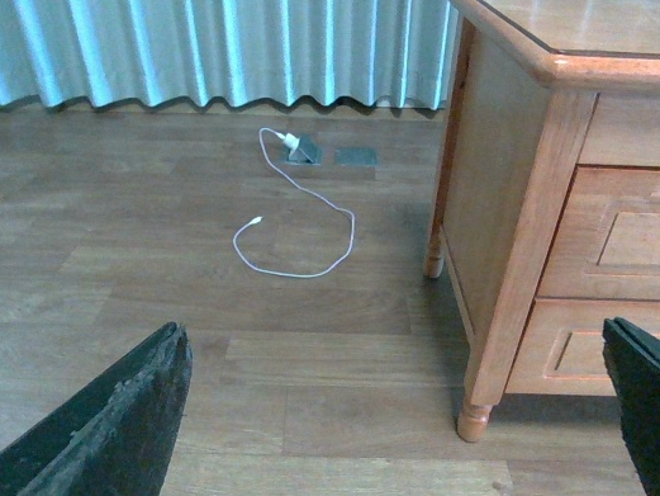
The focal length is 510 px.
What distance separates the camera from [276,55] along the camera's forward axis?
5.551ft

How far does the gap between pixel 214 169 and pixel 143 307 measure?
0.569 meters

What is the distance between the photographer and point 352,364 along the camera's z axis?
800 mm

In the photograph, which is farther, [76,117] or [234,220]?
[76,117]

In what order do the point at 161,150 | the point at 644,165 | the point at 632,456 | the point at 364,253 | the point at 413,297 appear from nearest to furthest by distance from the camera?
the point at 632,456 < the point at 644,165 < the point at 413,297 < the point at 364,253 < the point at 161,150

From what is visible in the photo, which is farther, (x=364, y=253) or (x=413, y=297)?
(x=364, y=253)

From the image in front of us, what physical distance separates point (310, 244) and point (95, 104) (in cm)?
111.0

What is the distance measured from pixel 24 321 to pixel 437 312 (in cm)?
72.3

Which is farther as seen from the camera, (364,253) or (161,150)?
(161,150)

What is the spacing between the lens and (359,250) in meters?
1.066

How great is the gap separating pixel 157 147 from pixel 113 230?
0.456 m

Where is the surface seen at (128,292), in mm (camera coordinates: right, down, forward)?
(-375, 83, 949)

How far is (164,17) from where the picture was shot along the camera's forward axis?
1.609 m

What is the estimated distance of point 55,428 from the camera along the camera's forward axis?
69 millimetres

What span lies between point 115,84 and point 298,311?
1.267 metres

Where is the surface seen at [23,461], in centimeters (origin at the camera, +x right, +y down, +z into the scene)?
(-3.8, 2.7, 6.4)

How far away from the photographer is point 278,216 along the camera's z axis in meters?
1.180

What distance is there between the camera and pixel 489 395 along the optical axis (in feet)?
1.996

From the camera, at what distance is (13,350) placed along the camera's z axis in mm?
828

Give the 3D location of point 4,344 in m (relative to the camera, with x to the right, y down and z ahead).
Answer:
(-0.537, 0.159, 0.839)

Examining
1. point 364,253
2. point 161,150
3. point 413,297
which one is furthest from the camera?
point 161,150

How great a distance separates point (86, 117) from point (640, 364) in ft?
6.230

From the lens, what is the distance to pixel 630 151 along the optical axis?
41.9cm
